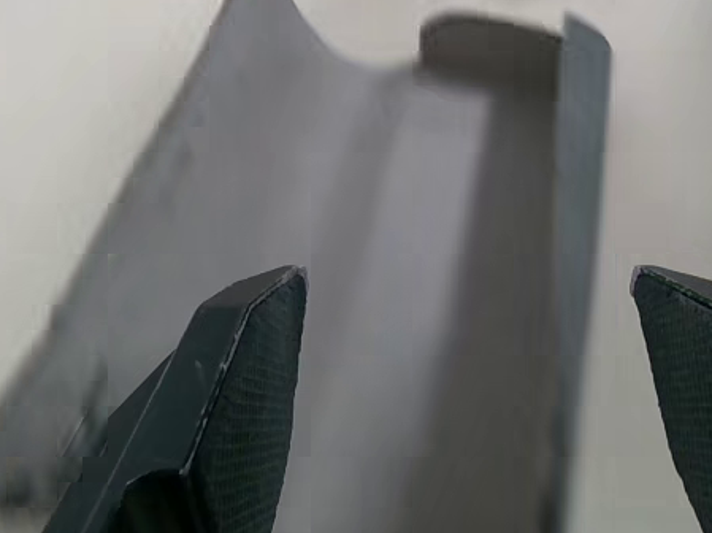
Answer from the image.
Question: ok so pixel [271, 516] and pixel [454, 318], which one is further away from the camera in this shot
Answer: pixel [454, 318]

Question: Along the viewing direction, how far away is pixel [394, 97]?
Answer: 7.7 inches

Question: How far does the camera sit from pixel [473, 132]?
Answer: 7.3 inches

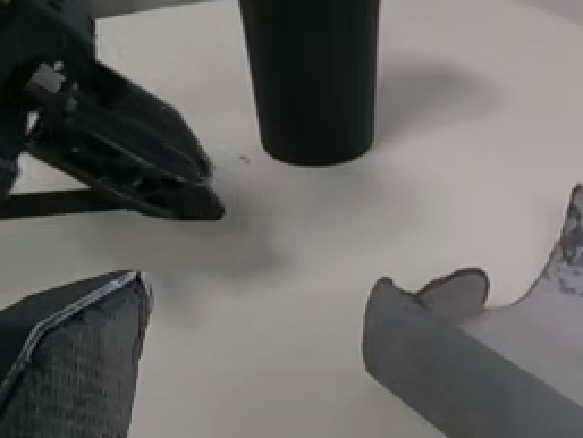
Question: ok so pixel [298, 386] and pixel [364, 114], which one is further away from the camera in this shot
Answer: pixel [364, 114]

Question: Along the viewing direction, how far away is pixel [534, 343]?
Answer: 12.5 inches

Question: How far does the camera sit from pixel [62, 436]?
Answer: 3.0 inches

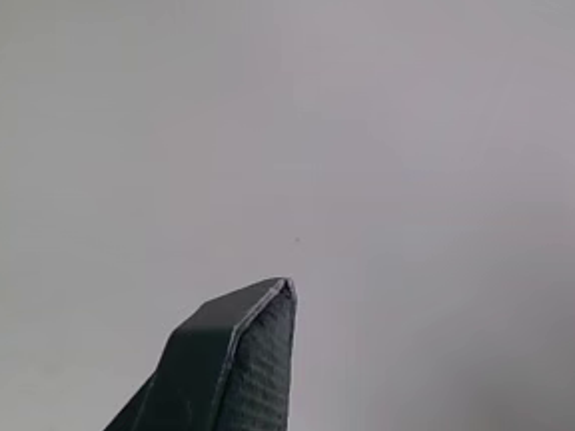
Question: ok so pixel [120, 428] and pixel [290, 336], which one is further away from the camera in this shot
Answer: pixel [290, 336]

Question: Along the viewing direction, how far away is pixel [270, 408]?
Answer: 3.3 inches

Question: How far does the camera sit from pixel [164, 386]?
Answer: 2.8 inches

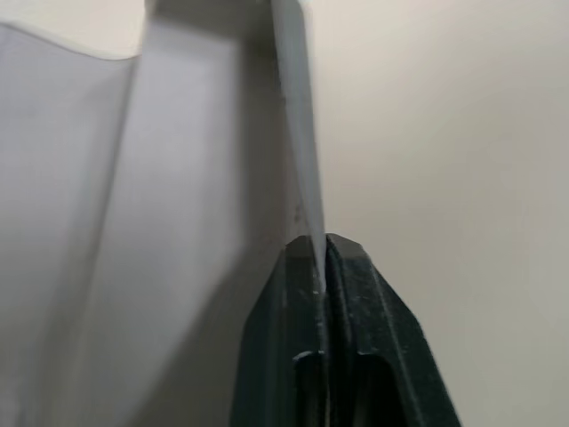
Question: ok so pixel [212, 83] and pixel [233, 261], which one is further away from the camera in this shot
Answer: pixel [212, 83]

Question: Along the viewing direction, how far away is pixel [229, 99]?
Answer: 4.7 inches

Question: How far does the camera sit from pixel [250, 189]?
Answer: 4.1 inches

